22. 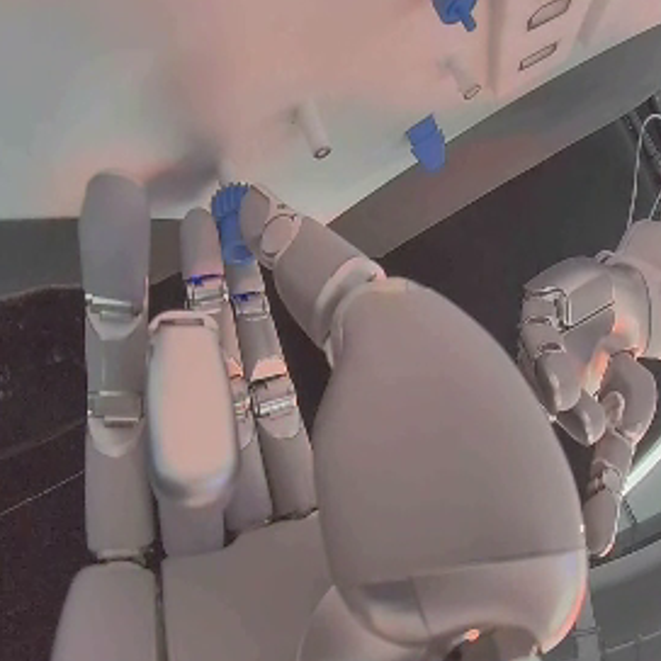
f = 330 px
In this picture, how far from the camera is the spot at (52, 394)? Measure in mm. 453 mm
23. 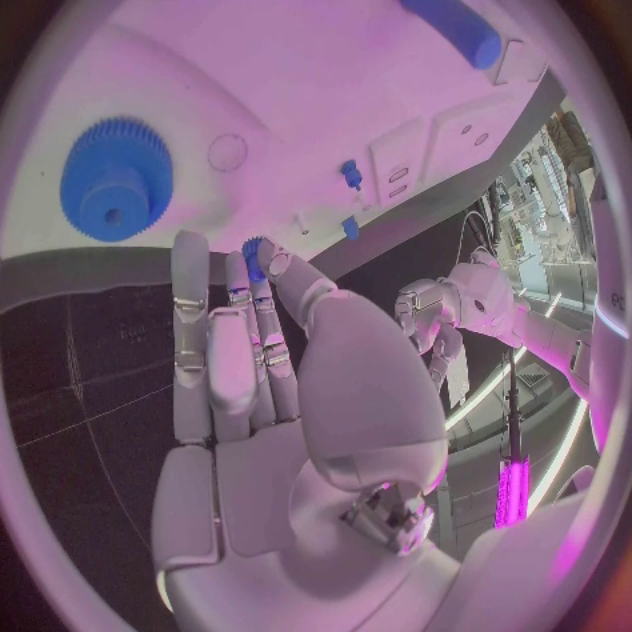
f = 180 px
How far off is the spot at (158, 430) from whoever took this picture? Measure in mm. 399 mm
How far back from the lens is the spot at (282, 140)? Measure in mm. 86 mm
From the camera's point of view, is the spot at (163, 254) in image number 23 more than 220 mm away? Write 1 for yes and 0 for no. 0
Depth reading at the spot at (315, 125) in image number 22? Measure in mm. 120 mm
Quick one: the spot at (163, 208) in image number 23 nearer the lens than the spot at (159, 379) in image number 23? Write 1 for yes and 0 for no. 1
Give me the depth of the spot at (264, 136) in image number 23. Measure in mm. 79 mm
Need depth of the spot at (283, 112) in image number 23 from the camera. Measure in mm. 69 mm
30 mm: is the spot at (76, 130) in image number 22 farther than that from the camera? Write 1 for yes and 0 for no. 1
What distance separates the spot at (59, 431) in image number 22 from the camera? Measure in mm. 455 mm
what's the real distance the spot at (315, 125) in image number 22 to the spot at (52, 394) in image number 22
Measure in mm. 610 mm
